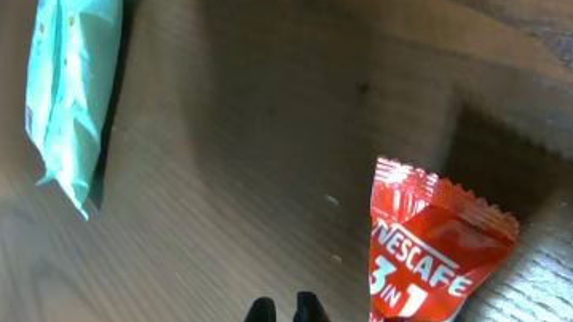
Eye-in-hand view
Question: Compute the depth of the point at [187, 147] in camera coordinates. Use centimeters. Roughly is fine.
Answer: 21 cm

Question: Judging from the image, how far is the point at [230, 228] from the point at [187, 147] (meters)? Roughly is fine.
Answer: 0.04 m

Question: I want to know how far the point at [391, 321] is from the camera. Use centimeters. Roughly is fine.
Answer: 12 cm

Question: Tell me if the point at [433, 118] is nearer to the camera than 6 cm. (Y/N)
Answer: N

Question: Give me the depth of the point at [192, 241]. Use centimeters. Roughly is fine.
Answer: 21 cm

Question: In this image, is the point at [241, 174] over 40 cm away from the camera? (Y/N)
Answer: N

